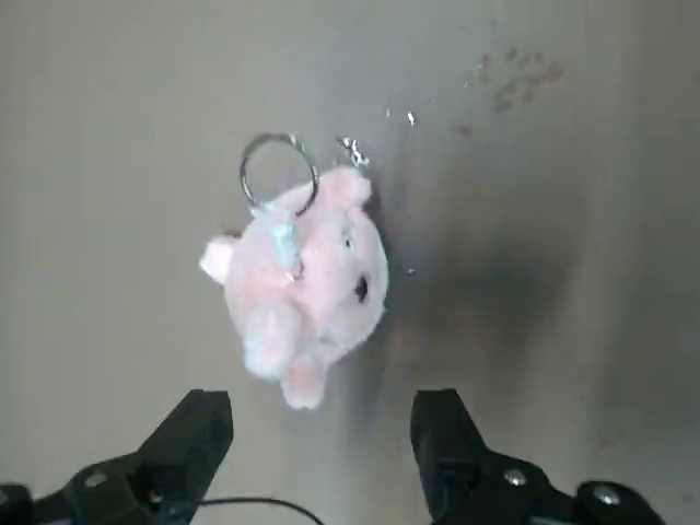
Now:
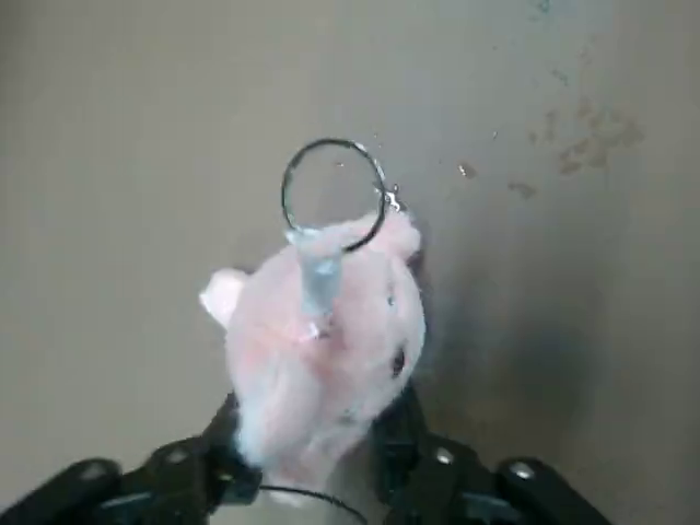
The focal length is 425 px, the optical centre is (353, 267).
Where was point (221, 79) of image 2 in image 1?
[182, 51]
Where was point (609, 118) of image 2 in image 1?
[535, 58]
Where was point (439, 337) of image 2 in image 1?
[401, 265]
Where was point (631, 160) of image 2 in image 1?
[554, 95]
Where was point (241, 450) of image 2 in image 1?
[250, 368]
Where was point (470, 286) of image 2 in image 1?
[424, 219]
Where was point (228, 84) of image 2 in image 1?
[189, 56]
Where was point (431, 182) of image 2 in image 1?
[383, 131]
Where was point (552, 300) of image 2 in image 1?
[493, 225]
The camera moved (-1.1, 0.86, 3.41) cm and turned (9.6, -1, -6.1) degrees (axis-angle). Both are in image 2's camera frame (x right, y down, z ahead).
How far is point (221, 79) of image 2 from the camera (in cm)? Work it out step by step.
Same point in image 1: (182, 51)
Lens distortion: small
With the camera's turn undone = (182, 51) rotated by (-9.6, 1, 6.1) degrees = (220, 120)
Parallax in y = 120 - 79 = 41 px
Pixels from centre = 120 - 267 = -147 px
Depth = (focal length * move down - pixels from centre * move ahead) / parallax = (425 * 0.86 - (-147) * 3.41) / 41 = (365.5 - (-501.27)) / 41 = 866.77 / 41 = 21.1 cm
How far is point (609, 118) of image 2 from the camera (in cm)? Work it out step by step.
Same point in image 1: (535, 58)
Lens distortion: small
With the camera's turn undone = (535, 58) rotated by (-9.6, 1, 6.1) degrees = (549, 158)
Parallax in x = 549 - 609 = -60 px
Pixels from centre = 549 - 353 = 196 px
Depth = (focal length * move right - pixels from centre * move ahead) / parallax = (425 * (-1.1) - 196 * 3.41) / (-60) = (-467.5 - 668.36) / (-60) = -1135.86 / (-60) = 18.9 cm
